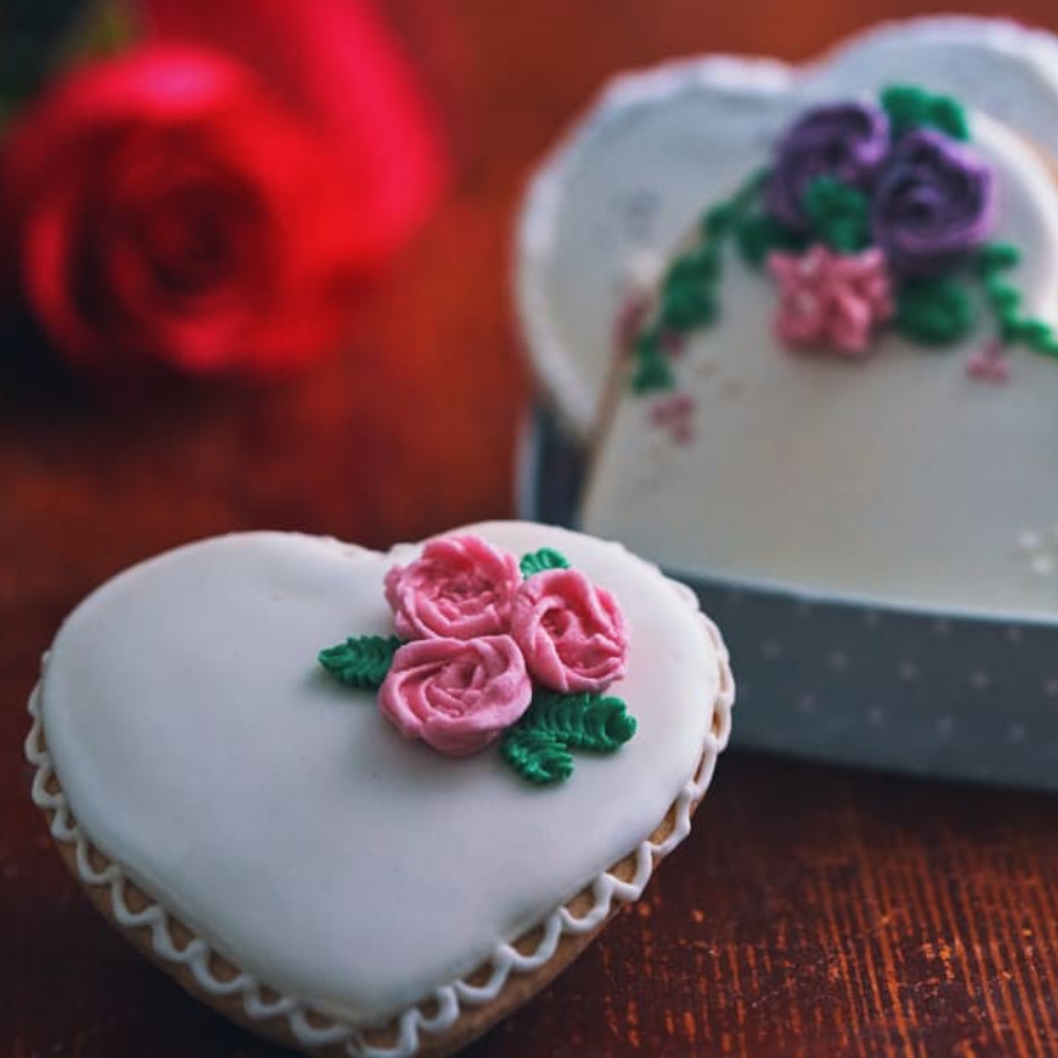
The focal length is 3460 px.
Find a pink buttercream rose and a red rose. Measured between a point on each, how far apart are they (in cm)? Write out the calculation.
Pink buttercream rose: pixel (457, 691), depth ≈ 38.3 cm
Red rose: pixel (180, 215), depth ≈ 52.9 cm
Difference in the image plane ≈ 8.3 cm
Depth difference = 52.9 - 38.3 = 14.6 cm
Distance = √(difference in the image plane² + depth difference²) = √(8.3² + 14.6²) = 16.8 cm
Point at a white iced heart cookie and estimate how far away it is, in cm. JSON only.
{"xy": [903, 389], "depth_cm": 44.9}
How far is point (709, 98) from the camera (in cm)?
50.1
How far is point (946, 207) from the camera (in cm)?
45.2
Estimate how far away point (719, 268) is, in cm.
46.3
